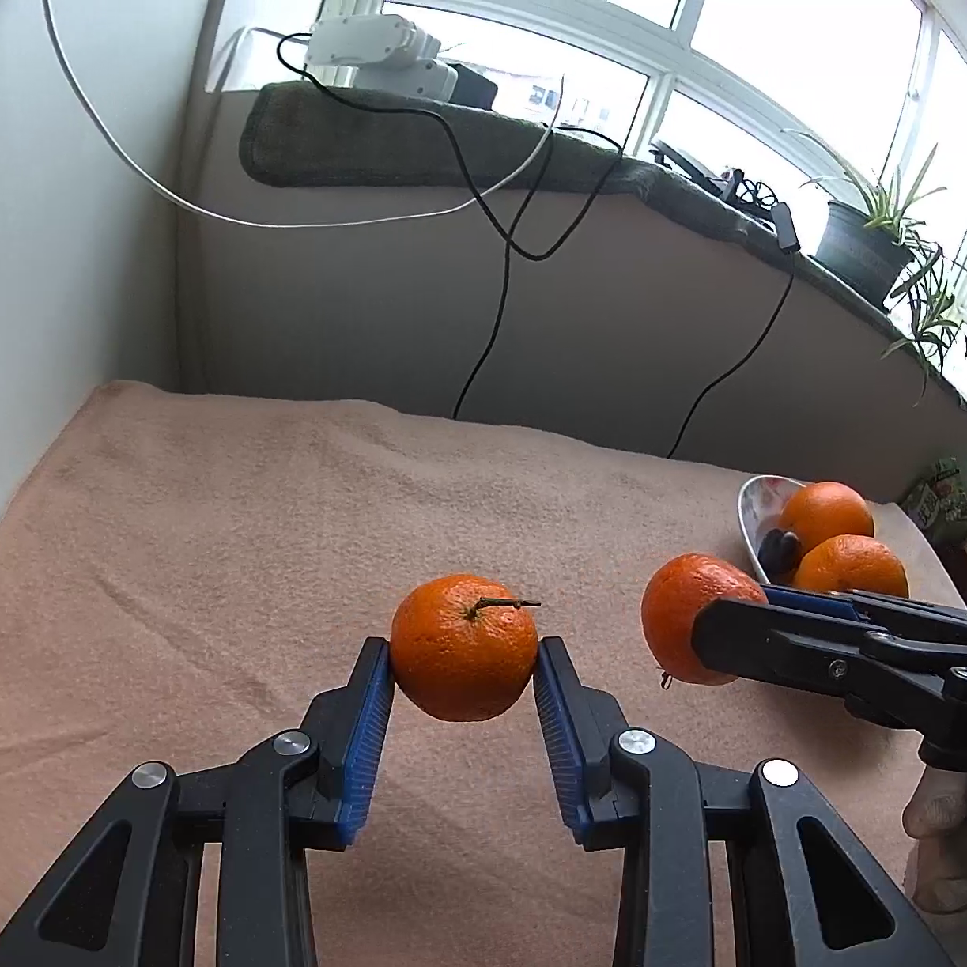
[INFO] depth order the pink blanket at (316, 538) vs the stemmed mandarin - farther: The pink blanket.
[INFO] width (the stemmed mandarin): 3.4 centimeters.
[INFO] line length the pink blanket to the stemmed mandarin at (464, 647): 11.8 centimeters.
